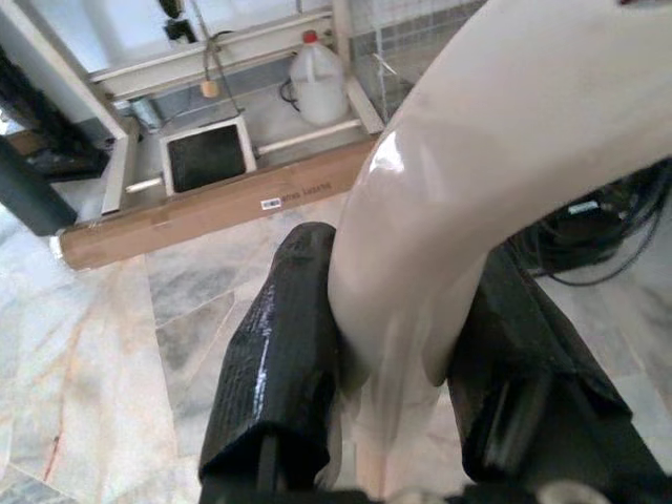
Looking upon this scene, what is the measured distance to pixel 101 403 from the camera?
81.4 cm

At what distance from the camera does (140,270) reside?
1003 mm

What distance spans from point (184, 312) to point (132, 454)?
279 mm

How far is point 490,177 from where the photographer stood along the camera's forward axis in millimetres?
67

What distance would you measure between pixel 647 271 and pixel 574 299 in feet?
0.521

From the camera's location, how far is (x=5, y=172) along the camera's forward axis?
0.983 m

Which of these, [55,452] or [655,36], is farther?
[55,452]

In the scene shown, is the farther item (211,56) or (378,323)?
(211,56)

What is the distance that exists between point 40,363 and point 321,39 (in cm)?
103.9

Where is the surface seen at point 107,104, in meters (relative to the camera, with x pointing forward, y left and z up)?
(1.156, 0.629, 0.383)

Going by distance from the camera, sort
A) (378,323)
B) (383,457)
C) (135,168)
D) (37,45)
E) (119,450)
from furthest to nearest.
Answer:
(135,168) → (37,45) → (119,450) → (383,457) → (378,323)

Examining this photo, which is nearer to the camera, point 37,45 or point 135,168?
point 37,45

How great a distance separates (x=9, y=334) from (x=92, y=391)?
0.963 ft

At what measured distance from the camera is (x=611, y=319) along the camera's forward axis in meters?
0.751

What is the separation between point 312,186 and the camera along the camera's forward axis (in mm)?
1005

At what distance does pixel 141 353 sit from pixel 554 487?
0.928m

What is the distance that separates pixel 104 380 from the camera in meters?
0.843

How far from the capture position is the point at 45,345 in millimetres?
917

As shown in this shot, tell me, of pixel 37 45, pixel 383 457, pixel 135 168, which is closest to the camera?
pixel 383 457

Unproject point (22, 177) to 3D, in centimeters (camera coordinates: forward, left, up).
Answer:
(101.4, 75.5, 15.9)

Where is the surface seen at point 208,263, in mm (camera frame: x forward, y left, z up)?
(977, 298, -42)

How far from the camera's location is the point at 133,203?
109.8 centimetres

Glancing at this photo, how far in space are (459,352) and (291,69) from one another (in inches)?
46.48
